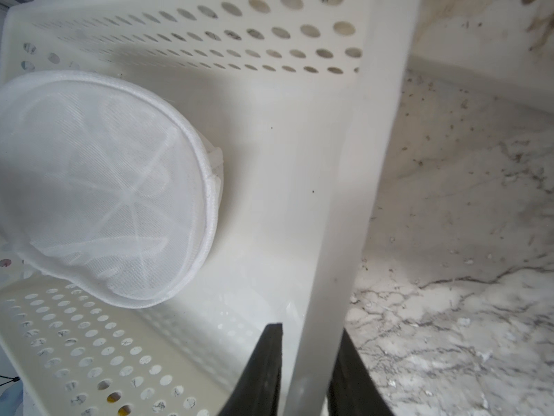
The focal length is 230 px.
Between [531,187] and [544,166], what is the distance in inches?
0.42

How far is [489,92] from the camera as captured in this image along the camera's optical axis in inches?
4.37

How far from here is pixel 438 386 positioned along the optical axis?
4.95 inches

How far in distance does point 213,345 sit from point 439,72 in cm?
23.0

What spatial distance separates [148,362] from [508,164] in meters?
0.247

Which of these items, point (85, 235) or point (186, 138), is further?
point (85, 235)

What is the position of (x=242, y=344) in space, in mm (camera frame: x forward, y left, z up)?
(180, 25, -96)

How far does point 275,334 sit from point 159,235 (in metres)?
0.104

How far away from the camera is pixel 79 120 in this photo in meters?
0.141

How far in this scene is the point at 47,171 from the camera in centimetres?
15.3

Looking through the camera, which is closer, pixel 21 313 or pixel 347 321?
pixel 347 321

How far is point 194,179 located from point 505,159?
0.553 feet

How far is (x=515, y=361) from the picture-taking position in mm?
108

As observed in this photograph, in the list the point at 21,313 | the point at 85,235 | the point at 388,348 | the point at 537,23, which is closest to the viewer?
the point at 537,23

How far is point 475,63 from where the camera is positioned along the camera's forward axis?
0.111 metres

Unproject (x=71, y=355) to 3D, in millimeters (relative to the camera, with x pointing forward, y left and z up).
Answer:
(164, 132, -89)

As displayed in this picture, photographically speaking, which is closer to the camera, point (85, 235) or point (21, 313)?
point (85, 235)

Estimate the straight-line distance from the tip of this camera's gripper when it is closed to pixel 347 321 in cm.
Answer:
7.1

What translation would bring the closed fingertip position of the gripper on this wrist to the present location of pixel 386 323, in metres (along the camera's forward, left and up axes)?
(0.045, -0.059, -0.017)

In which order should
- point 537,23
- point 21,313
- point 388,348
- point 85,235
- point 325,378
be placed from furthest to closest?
point 21,313
point 85,235
point 388,348
point 537,23
point 325,378

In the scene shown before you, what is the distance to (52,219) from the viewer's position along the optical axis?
6.36 inches

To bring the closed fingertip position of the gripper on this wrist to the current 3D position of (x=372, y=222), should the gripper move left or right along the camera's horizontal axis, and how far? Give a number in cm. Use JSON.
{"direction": "right", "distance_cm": 5.2}

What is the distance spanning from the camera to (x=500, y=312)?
0.366ft

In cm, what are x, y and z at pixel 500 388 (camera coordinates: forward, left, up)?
(11.2, -11.7, -8.8)

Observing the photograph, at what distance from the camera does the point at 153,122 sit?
0.133 metres

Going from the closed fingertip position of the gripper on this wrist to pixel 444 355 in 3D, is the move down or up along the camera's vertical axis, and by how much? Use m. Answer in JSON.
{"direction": "down", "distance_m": 0.028}

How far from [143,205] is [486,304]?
20.4cm
